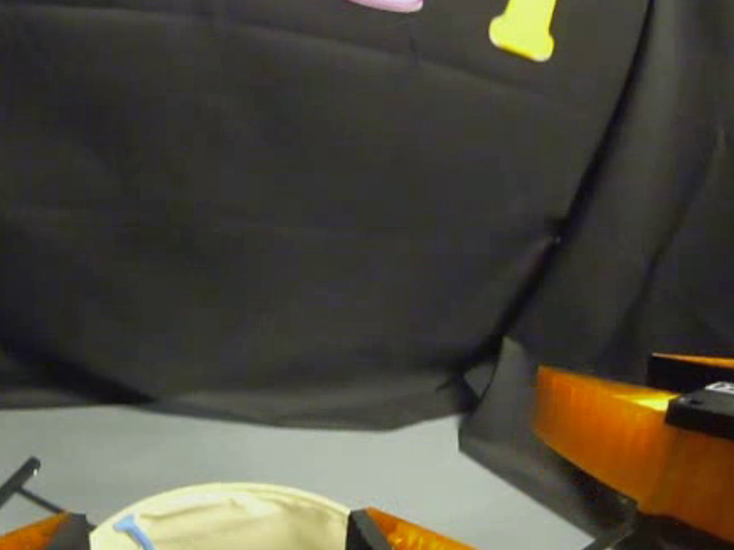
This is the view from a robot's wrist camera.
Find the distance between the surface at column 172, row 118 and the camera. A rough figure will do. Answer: ~0.69 metres
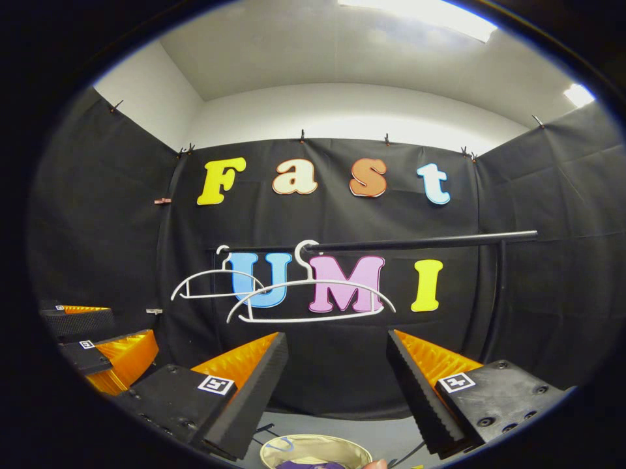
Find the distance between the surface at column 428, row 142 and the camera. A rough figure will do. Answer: ~1.11 metres
